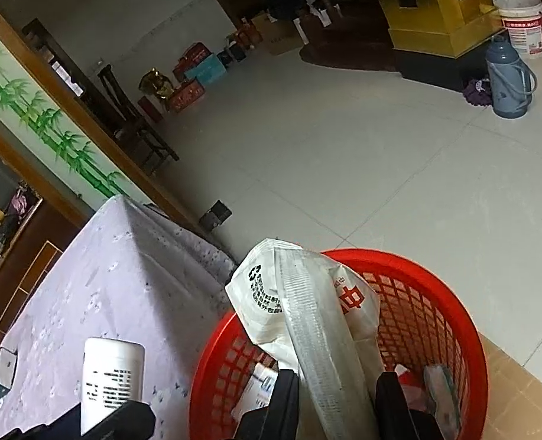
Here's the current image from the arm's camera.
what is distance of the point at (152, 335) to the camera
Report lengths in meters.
0.37
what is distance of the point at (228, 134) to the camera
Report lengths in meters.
2.70
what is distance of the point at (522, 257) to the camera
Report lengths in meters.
0.92
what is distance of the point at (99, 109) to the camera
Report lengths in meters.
3.59
